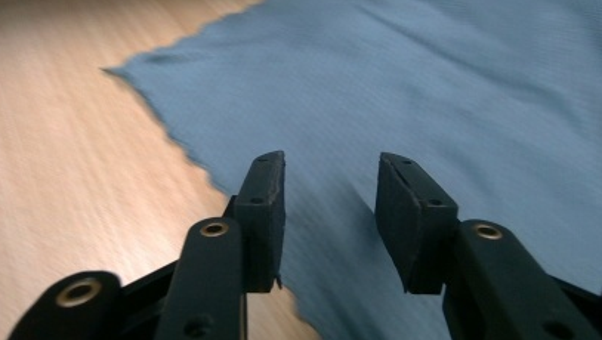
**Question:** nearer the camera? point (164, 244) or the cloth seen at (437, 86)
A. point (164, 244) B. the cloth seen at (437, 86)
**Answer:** A. point (164, 244)

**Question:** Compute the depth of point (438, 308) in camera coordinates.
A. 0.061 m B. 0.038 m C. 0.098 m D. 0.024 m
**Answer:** C. 0.098 m

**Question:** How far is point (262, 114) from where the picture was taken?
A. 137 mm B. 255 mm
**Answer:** A. 137 mm

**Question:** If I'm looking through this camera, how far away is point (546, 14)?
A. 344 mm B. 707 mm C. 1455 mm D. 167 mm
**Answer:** D. 167 mm

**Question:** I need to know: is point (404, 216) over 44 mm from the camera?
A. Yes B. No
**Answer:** A. Yes

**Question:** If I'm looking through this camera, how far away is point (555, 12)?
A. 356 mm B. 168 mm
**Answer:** B. 168 mm

